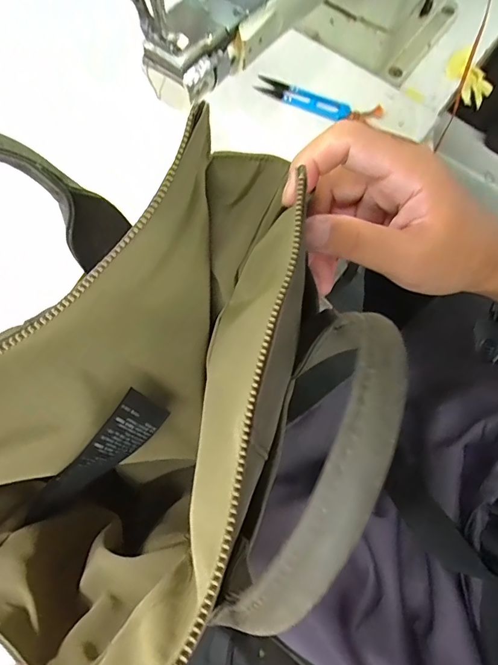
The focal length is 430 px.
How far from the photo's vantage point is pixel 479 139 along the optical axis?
690mm

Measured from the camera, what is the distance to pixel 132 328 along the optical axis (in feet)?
0.786

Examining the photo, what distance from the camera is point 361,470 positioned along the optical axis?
10.2 cm

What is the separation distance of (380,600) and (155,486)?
24.1 centimetres

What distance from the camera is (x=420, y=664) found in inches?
14.16

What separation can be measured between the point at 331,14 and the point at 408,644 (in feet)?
1.921

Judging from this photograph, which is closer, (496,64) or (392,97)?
(392,97)

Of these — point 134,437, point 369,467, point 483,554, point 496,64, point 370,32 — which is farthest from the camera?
point 496,64

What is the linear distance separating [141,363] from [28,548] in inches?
4.15

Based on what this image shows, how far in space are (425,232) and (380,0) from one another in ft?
0.950

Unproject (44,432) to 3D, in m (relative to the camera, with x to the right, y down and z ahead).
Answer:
(-0.100, 0.049, 0.208)

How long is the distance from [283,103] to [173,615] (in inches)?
17.45

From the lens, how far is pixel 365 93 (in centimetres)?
44.0

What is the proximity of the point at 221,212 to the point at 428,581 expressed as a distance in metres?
0.355

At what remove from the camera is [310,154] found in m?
0.217

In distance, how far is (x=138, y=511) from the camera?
0.913 feet

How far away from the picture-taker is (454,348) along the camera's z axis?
566mm

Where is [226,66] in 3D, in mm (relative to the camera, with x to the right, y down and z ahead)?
(-16, -186, 299)

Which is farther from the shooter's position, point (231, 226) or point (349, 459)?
point (231, 226)

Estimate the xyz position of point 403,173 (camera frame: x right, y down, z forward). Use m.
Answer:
(0.080, -0.082, 0.220)

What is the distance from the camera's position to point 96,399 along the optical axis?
229 mm

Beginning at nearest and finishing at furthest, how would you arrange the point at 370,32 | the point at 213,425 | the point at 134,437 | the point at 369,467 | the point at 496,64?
the point at 369,467 → the point at 213,425 → the point at 134,437 → the point at 370,32 → the point at 496,64

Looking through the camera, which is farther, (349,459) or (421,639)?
(421,639)
